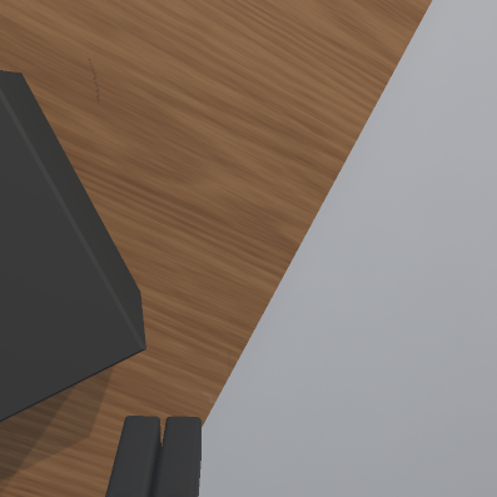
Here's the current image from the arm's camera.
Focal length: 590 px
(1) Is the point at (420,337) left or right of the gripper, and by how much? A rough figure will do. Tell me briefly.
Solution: 0.07 m right or so.
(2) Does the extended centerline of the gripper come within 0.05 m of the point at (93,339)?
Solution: Yes.
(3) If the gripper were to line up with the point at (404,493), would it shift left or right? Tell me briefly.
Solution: Right, judging by the image.
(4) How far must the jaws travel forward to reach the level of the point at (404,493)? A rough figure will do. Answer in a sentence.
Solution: The point at (404,493) is 0.08 m ahead.
